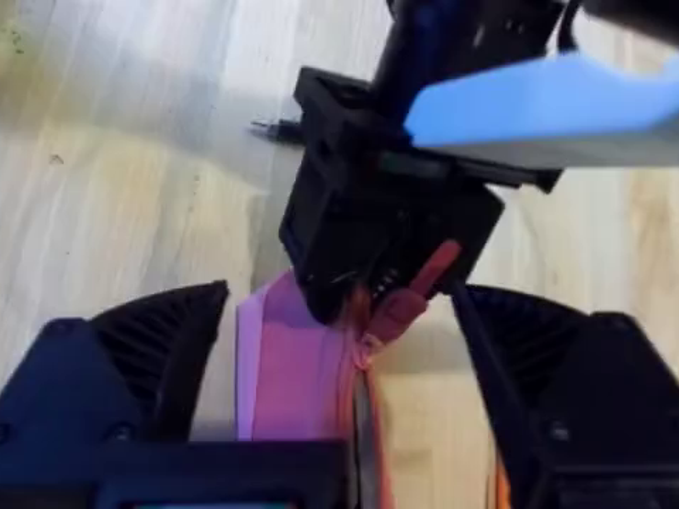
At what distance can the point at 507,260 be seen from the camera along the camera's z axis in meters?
0.40

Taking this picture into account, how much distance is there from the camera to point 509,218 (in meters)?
0.41

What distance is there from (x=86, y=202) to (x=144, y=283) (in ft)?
0.20

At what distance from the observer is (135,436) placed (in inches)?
4.40

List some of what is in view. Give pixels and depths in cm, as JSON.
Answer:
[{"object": "bag", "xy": [294, 385], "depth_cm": 26.4}]

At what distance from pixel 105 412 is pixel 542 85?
0.13 metres

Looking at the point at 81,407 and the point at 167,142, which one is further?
the point at 167,142

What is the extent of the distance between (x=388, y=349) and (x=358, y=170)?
19.5 cm

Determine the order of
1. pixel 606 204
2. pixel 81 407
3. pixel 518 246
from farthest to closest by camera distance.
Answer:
pixel 606 204 > pixel 518 246 > pixel 81 407

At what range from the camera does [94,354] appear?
0.13 meters

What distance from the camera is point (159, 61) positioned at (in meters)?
0.35

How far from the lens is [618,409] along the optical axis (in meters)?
0.12

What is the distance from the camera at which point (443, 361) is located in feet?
1.20

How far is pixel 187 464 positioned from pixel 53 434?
1.31 inches

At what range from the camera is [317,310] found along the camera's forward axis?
251 millimetres

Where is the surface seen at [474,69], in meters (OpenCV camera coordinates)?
(0.050, -0.068, 0.190)

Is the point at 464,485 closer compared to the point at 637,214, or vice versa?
the point at 464,485

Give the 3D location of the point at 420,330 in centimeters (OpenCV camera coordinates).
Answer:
(5.7, 5.3, 36.6)
